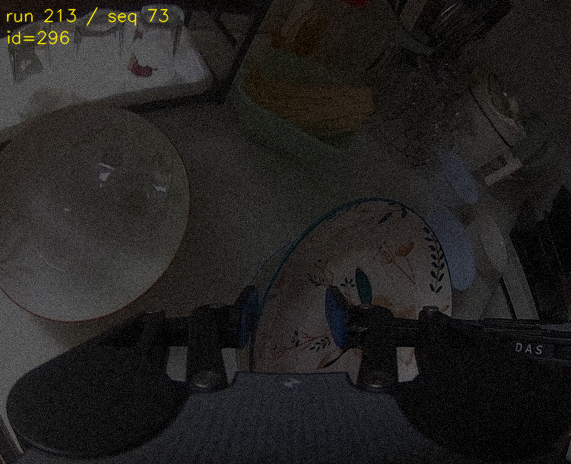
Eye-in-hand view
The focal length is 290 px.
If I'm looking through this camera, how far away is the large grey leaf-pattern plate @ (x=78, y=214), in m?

0.201 metres

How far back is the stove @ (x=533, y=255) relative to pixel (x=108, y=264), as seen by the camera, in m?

0.462 metres

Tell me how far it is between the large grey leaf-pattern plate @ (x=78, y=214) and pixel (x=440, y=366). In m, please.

0.260 metres

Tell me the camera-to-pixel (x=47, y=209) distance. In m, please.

0.187 metres

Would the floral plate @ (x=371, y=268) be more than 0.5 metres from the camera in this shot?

No

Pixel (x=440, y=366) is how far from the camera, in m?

0.060 metres

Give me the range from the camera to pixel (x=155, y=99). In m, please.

0.267 metres

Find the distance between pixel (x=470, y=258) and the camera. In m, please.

0.377 metres

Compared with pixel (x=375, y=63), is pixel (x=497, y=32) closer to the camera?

No

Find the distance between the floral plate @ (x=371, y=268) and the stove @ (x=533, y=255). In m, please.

0.831 metres

